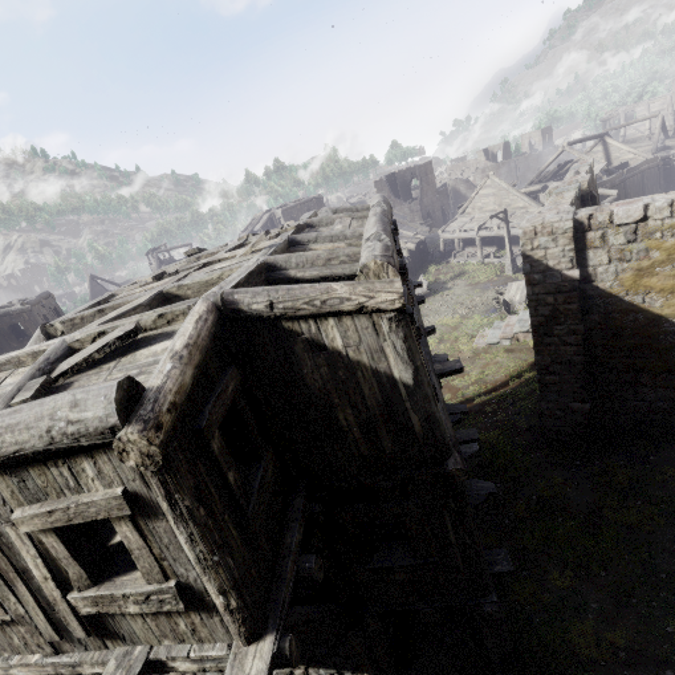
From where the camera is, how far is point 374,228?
7.21 m

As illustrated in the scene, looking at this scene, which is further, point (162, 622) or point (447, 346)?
point (447, 346)

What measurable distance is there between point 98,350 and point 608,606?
10.6 metres

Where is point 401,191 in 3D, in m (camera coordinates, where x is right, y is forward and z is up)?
(9.05, 64.08, 21.13)

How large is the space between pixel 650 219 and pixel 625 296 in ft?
6.57

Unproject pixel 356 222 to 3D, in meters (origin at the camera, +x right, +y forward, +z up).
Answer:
(0.43, 10.94, 2.88)

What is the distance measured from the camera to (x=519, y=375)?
19.8 m

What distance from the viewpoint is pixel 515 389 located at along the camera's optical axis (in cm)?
1905

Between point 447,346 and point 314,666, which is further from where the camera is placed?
point 447,346

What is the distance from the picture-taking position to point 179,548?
387cm

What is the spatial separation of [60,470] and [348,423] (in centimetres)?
344

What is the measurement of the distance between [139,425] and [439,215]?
208 ft

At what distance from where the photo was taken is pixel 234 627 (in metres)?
4.09

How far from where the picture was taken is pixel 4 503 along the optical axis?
13.0 feet

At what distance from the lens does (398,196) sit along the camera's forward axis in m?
64.1

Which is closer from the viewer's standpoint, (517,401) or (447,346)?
(517,401)

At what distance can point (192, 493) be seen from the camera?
12.4 ft

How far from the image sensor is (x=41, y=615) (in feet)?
14.6

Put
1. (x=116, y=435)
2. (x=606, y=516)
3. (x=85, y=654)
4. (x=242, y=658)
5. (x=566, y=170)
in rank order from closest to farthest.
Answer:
1. (x=116, y=435)
2. (x=242, y=658)
3. (x=85, y=654)
4. (x=606, y=516)
5. (x=566, y=170)

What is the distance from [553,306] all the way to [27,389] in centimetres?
1273

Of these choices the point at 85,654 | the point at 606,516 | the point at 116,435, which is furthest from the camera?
the point at 606,516

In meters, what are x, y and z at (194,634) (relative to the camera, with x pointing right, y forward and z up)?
(-1.55, 4.31, -3.21)

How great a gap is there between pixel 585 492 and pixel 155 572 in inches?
484
